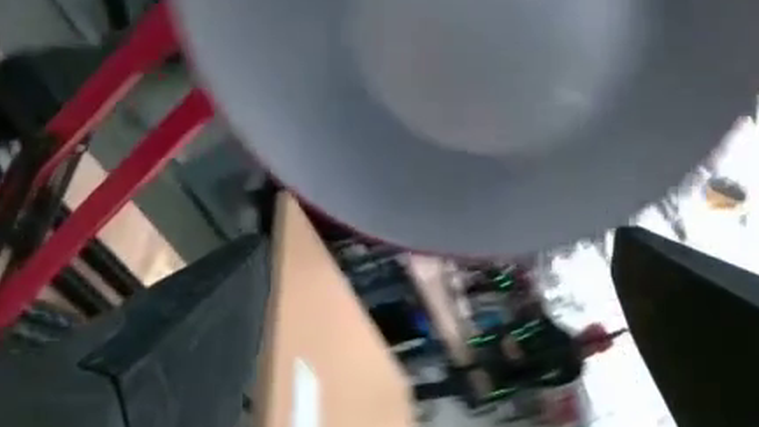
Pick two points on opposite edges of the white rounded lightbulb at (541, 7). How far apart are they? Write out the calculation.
True size ≈ 7.0 cm
Endpoints: (350, 7), (645, 7)
Apparent size = 645 - 350 = 295 px
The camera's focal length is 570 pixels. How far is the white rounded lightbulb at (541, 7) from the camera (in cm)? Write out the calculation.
Distance = focal length * true size / apparent size = 570 * 7.0 / 295 = 13.5 cm
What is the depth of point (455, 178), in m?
0.147
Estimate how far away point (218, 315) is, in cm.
8.8
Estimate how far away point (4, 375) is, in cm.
6.0
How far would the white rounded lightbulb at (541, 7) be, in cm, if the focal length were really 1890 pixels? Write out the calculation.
Distance = focal length * true size / apparent size = 1890 * 7.0 / 295 = 44.8 cm
